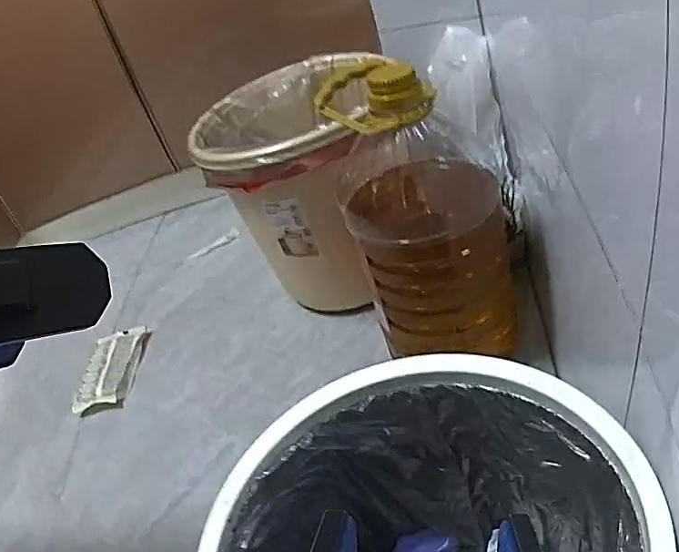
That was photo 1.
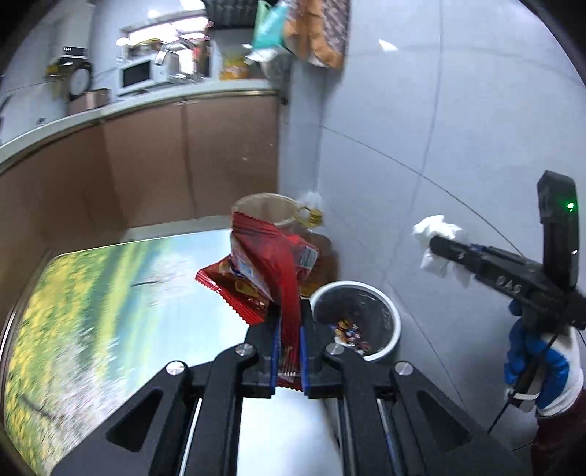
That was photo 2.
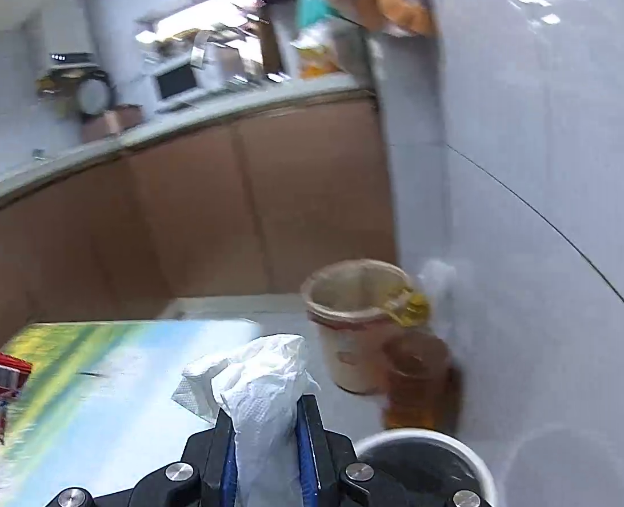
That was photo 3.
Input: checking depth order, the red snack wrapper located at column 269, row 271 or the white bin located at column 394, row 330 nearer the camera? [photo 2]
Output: red snack wrapper
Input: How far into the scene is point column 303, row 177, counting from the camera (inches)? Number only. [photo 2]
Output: 39.4
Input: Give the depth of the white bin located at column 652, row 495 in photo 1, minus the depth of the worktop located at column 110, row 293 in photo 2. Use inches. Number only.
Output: -2.8
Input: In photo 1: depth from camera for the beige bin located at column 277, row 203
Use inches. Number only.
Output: 24.8
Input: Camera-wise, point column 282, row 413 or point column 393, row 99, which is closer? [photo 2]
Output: point column 282, row 413
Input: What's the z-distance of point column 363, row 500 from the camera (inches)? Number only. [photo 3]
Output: 2.5
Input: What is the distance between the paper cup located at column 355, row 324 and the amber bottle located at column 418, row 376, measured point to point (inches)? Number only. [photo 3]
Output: 7.5
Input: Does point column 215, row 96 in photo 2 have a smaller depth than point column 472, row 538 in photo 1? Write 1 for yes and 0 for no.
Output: 0
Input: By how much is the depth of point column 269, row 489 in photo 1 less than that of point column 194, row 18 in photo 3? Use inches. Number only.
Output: 46.3
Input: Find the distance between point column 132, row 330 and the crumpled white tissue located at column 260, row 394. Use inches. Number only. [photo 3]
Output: 18.5
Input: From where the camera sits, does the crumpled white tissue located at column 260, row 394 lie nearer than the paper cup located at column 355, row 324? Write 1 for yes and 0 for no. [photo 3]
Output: 1
